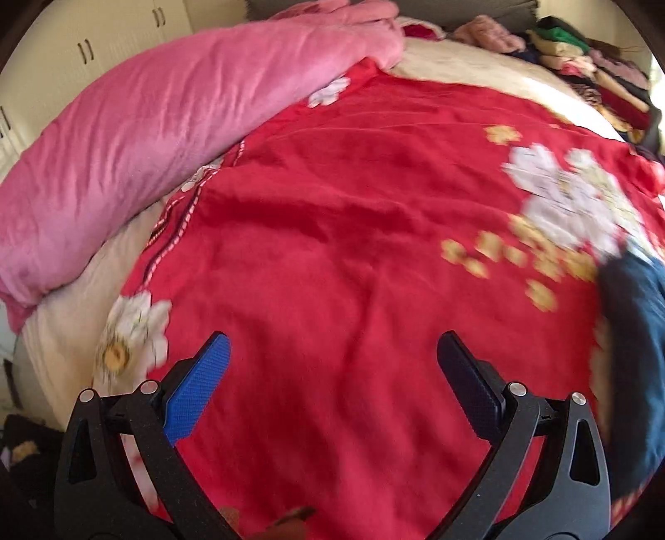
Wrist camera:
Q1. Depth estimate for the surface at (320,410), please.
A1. 4.6 in.

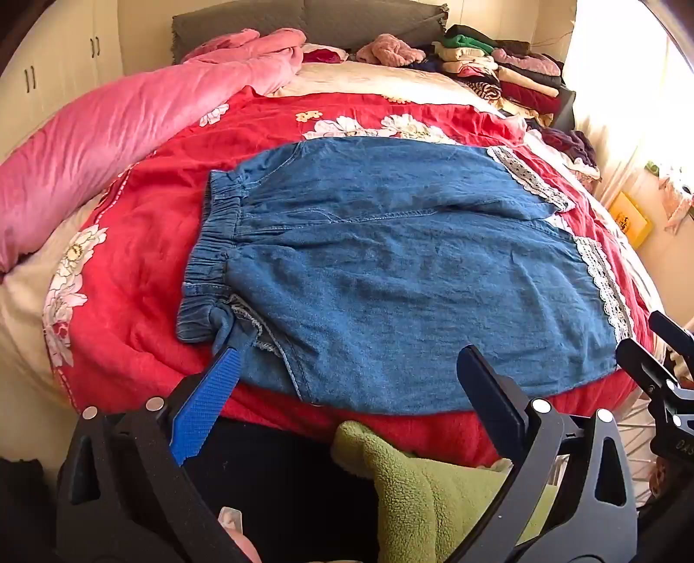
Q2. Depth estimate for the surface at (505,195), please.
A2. 11.6 in.

